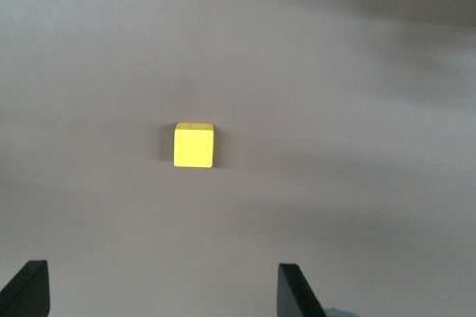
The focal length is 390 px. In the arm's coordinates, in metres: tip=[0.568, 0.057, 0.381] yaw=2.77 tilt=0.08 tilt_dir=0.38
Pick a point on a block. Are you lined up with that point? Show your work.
Block: at (194, 145)
Going straight down, the gripper lands at: (196, 134)
Gap right in the image ≈ -0.003 m
Gap up in the image ≈ -0.015 m
Image right, in the arm's axes = (cos(yaw), sin(yaw)) = (cos(2.77), sin(2.77)) = (-0.932, 0.363)
Image up, in the arm's axes = (-sin(yaw), cos(yaw)) = (-0.363, -0.932)
Move = gap right * image right + gap up * image up = -0.003 * (-0.932, 0.363) + (-0.015) * (-0.363, -0.932) = (0.008, 0.013) m
Goal = tip + move = (0.568, 0.057) + (0.008, 0.013) = (0.576, 0.070) m
Distance to move = sqrt(0.008^2 + 0.013^2) = 0.015 m
Lined up (within 0.02 m)? 0.015 < 0.02, so yes
